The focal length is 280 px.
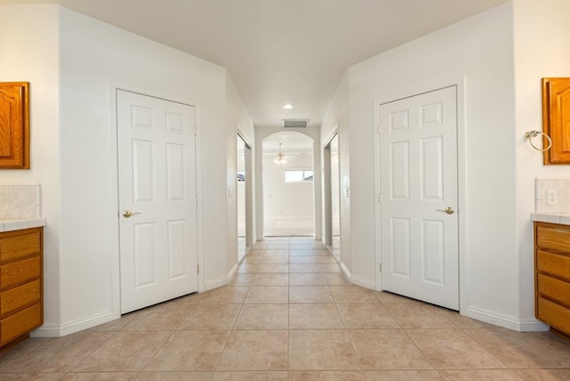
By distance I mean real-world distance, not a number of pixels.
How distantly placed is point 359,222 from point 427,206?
2.55 ft

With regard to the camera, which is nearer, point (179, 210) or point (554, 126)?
point (554, 126)

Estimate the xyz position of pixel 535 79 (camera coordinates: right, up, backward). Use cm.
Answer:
(199, 88, -218)

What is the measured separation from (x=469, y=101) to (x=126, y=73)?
3.11 m

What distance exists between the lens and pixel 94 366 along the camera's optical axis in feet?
5.88

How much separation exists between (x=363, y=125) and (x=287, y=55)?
114 centimetres

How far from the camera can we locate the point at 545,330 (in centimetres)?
213

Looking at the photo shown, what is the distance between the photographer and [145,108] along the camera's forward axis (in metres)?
2.69

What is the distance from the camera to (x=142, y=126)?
2.67m

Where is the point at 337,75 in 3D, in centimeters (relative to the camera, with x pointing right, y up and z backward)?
(67, 148, -355)

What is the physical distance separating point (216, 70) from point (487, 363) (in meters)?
3.63

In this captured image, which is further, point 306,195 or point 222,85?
point 306,195

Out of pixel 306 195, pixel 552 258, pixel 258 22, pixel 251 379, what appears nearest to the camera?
pixel 251 379

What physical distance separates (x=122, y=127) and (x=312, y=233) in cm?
558

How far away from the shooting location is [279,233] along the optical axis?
7401 mm

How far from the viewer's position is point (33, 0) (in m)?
2.16

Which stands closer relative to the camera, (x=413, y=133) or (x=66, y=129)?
(x=66, y=129)

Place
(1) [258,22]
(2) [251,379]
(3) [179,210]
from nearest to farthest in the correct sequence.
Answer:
1. (2) [251,379]
2. (1) [258,22]
3. (3) [179,210]

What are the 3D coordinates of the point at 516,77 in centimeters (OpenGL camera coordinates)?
(183, 90, -218)

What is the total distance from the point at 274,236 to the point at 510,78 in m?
5.55

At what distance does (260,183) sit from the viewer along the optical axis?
624 cm

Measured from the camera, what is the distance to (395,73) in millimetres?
2893

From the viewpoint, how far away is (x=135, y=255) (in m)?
2.61
